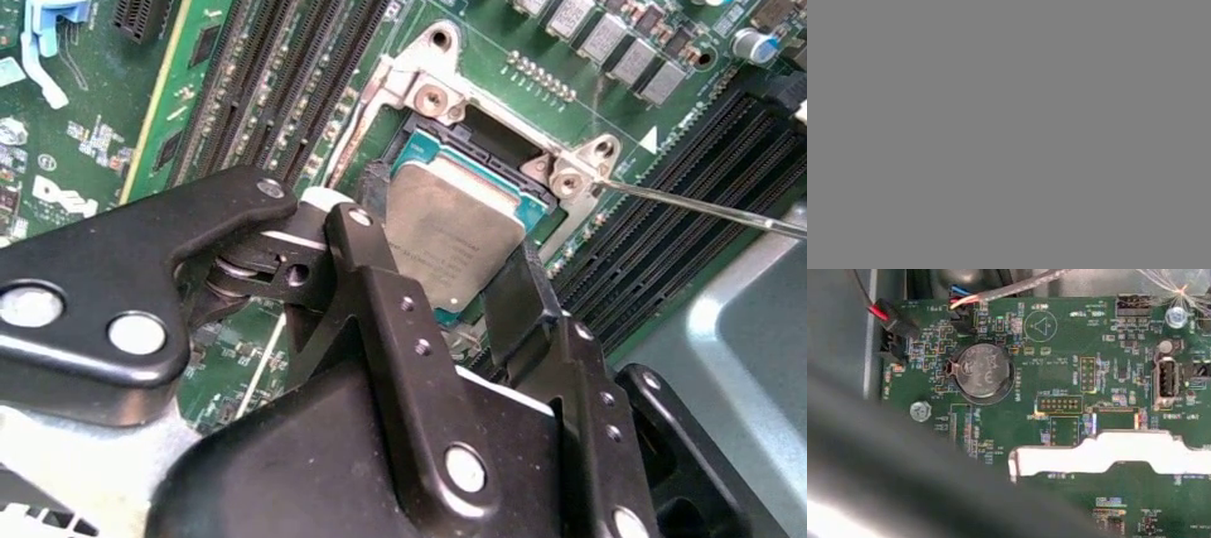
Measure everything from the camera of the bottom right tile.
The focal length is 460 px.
> Need depth of the coin cell battery at (979, 371) from the camera. I need it in mm. Leave out the unit.
165
> How wide does the hand have to open to take the coin cell battery at (979, 371)? I need it in mm. Leave out the unit.
21
